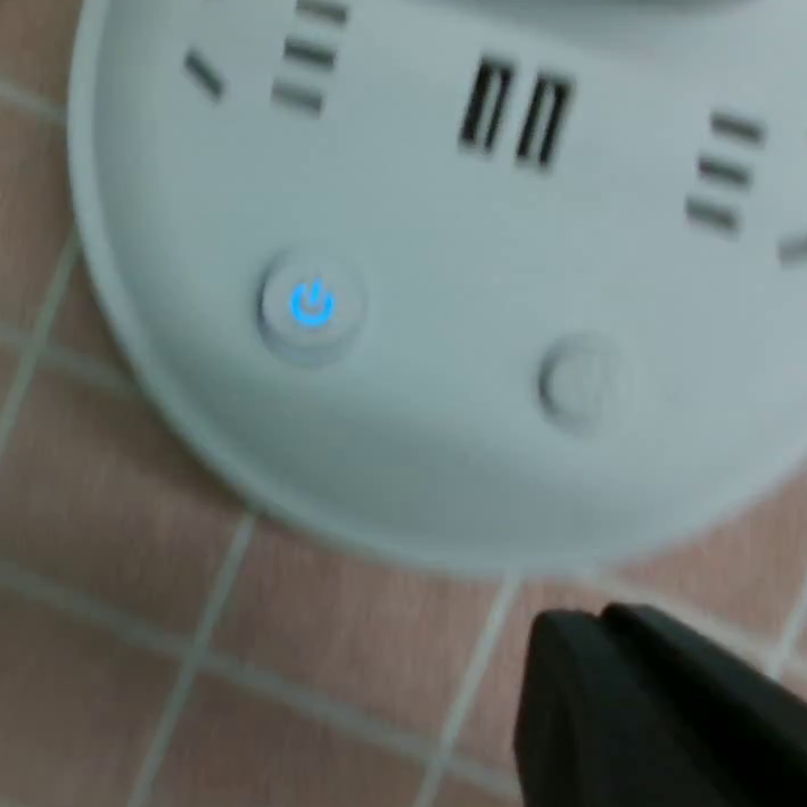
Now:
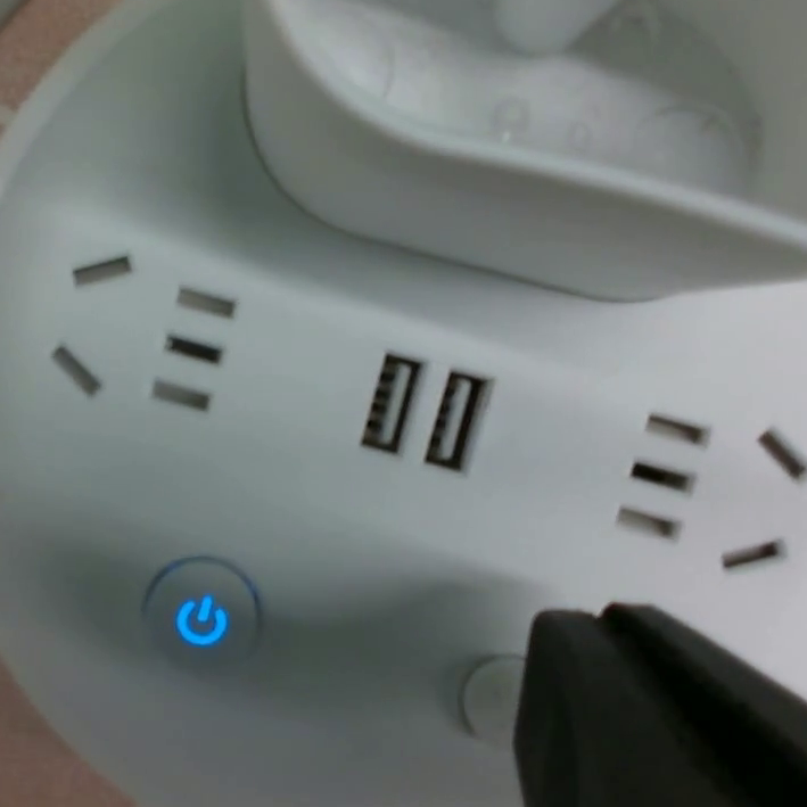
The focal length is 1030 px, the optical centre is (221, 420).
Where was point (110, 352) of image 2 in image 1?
[235, 57]
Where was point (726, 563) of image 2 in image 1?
[781, 252]
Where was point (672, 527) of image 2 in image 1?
[731, 220]
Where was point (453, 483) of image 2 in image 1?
[538, 182]
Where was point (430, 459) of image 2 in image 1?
[519, 159]
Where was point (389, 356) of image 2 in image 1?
[484, 60]
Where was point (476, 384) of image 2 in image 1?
[560, 89]
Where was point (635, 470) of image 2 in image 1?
[699, 165]
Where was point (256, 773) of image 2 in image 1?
[356, 446]
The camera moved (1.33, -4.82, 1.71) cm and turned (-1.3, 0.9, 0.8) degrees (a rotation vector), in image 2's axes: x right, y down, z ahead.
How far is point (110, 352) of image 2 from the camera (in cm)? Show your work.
Match in image 1: (235, 57)
Lens distortion: small
Corrected for the turn = (235, 57) rotated by (1.3, -0.9, -0.8) degrees = (214, 30)
Shift in y = 30 - 352 = -322 px
Pixels from centre = 30 - 420 = -390 px
Depth = (focal length · move down - pixels from centre · move ahead) / shift = (1030 · (-4.82) - (-390) · 1.71) / (-322) = (-4964.6 - (-666.9)) / (-322) = -4297.7 / (-322) = 13.3 cm
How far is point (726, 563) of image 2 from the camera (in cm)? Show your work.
Match in image 1: (781, 252)
Lens distortion: small
Corrected for the turn = (781, 252) rotated by (1.3, -0.9, -0.8) degrees = (760, 222)
Shift in y = 222 - 563 = -341 px
Pixels from centre = 222 - 420 = -198 px
Depth = (focal length · move down - pixels from centre · move ahead) / shift = (1030 · (-4.82) - (-198) · 1.71) / (-341) = (-4964.6 - (-338.58)) / (-341) = -4626.02 / (-341) = 13.6 cm
